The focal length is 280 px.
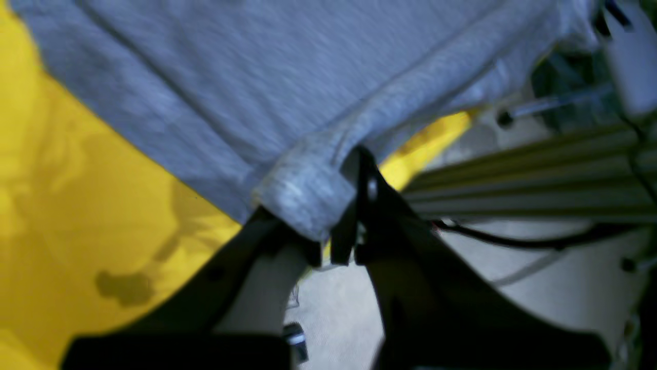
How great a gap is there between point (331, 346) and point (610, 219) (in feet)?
3.07

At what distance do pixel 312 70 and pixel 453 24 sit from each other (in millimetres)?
161

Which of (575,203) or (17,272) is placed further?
(575,203)

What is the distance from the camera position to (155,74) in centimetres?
19.6

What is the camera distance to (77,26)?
185 millimetres

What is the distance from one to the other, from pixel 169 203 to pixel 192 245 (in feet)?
0.11

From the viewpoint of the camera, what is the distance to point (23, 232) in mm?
172

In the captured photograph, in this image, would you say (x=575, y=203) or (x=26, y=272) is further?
(x=575, y=203)

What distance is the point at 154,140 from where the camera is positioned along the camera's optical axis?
0.19 metres

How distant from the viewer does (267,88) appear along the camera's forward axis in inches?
8.52

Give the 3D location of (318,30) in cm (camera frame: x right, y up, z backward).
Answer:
(-1.3, 13.5, -23.8)

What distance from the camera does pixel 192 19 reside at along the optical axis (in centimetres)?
20.3

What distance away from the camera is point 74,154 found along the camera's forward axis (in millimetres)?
180

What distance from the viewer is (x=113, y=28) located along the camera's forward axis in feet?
0.62

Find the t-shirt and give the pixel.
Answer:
(308, 190)

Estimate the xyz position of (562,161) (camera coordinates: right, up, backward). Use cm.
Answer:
(19.8, 2.4, -24.0)

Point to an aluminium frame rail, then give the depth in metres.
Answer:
(539, 174), 0.255 metres

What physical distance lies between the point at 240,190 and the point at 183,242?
52 millimetres
